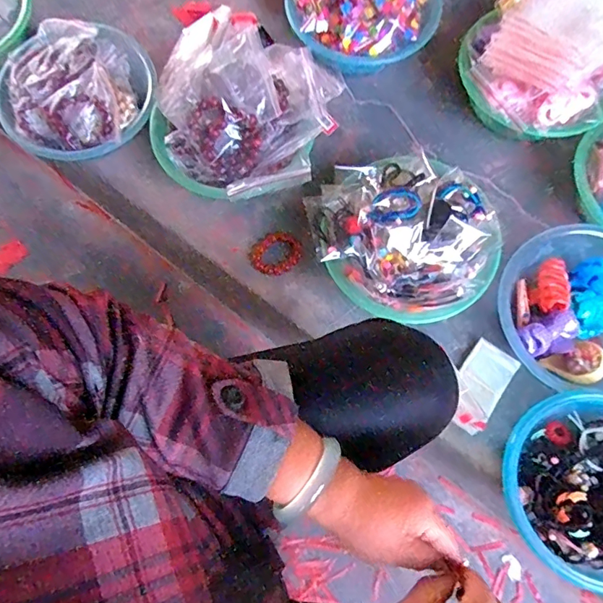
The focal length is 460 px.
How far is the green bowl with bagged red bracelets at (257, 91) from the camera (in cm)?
65.1
